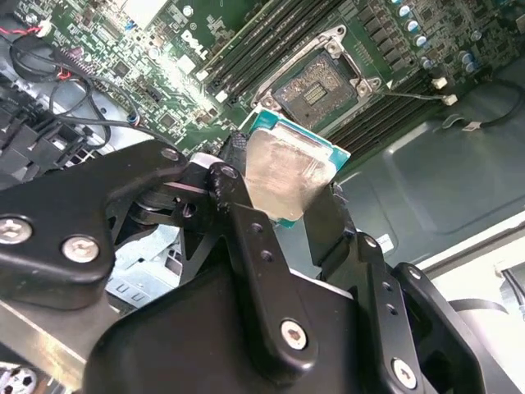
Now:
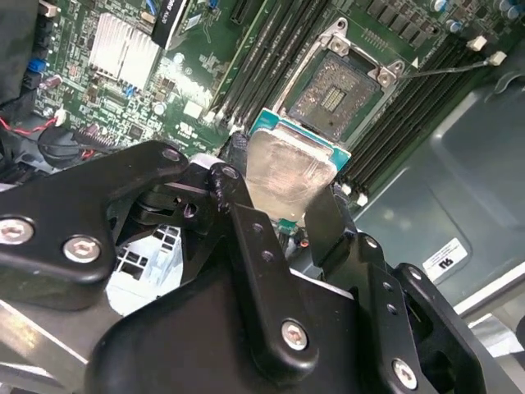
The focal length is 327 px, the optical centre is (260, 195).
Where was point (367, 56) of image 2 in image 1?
[354, 65]
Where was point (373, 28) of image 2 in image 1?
[365, 43]
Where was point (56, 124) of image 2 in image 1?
[37, 34]
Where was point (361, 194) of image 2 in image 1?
hidden
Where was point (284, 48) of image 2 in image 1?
[286, 35]
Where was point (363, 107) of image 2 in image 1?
[338, 109]
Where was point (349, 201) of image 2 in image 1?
hidden
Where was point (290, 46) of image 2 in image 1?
[292, 34]
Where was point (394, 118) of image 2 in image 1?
[361, 126]
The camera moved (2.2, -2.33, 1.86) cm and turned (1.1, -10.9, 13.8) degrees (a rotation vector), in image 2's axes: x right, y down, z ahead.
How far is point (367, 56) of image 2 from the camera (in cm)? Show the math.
Same point in image 1: (354, 65)
Lens distortion: small
With the camera's turn undone = (354, 65) rotated by (-1.1, 10.9, -13.8) degrees = (388, 36)
Disparity in x = 388 - 367 = 21 px
Pixels from centre = 388 - 260 = 128 px
Depth = (focal length * move right - pixels from centre * move ahead) / disparity = (327 * 2.2 - 128 * 1.86) / 21 = (719.4 - 238.08) / 21 = 481.32 / 21 = 22.9 cm
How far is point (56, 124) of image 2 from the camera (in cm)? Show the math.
Same point in image 1: (37, 34)
Lens distortion: small
With the camera's turn undone = (37, 34) rotated by (-1.1, 10.9, -13.8) degrees = (93, 103)
Disparity in x = 93 - 56 = 37 px
Pixels from centre = 93 - 260 = -167 px
Depth = (focal length * move right - pixels from centre * move ahead) / disparity = (327 * 2.2 - (-167) * 1.86) / 37 = (719.4 - (-310.62)) / 37 = 1030.02 / 37 = 27.8 cm
